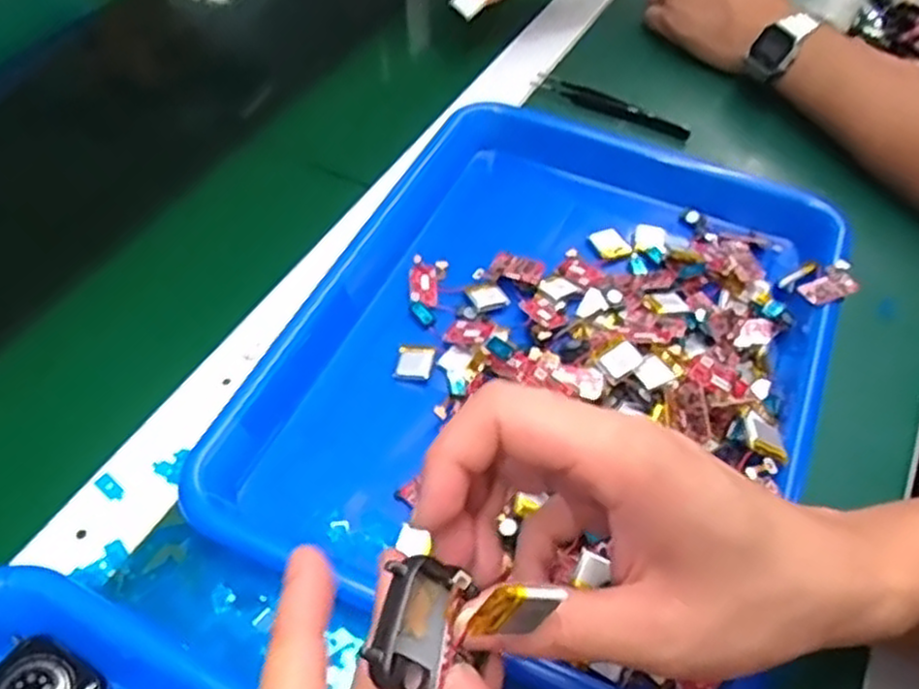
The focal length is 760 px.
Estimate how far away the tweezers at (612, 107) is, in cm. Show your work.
Edge pixels: (536, 80), (690, 133)
Actual span across the line of sight: about 11.6 cm
Span in pixels = sqrt((690 - 536)^2 + (133 - 80)^2) = 163 px
Distance from the camera = focal length * actual span / span in pixels = 760 * 11.6 / 163 = 54.1 cm
